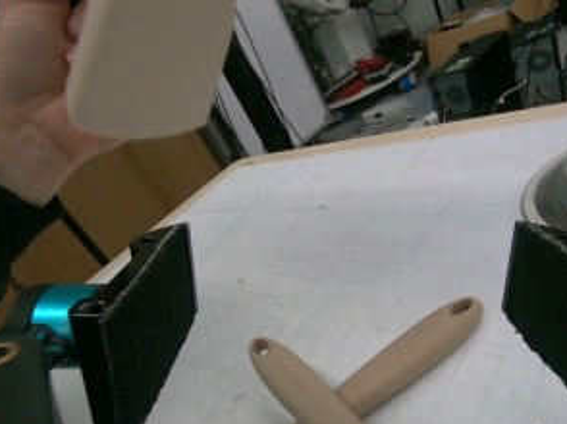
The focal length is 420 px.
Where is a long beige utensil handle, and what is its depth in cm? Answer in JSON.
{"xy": [296, 386], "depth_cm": 21.1}
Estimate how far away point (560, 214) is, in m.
0.265
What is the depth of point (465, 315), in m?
0.226
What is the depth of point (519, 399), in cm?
19.0
